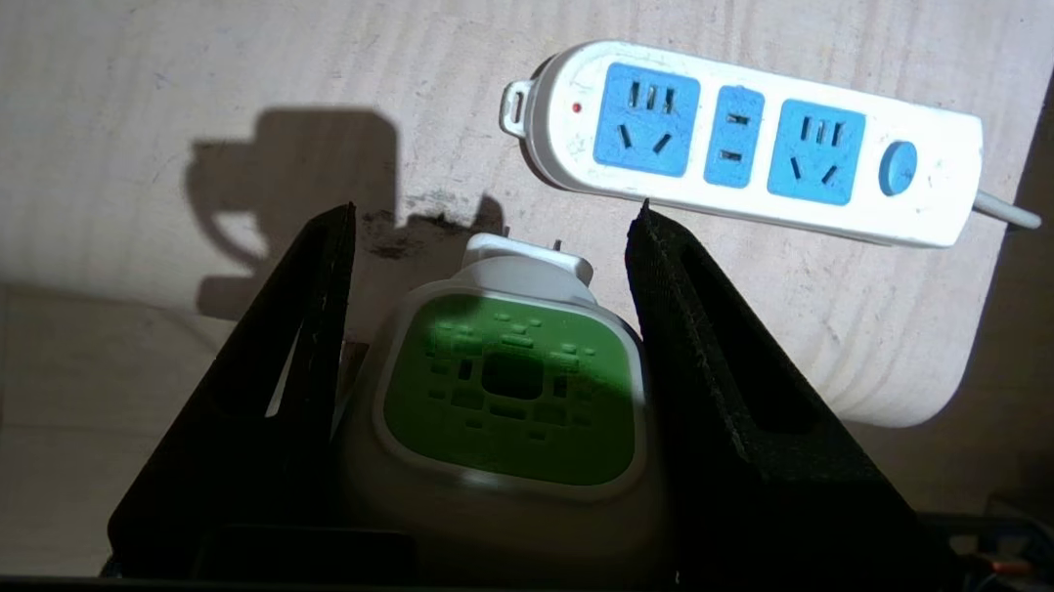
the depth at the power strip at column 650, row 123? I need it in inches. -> 8.6 inches
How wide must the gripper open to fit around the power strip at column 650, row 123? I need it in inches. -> 2.0 inches
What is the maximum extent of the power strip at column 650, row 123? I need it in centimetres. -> 18.3 centimetres
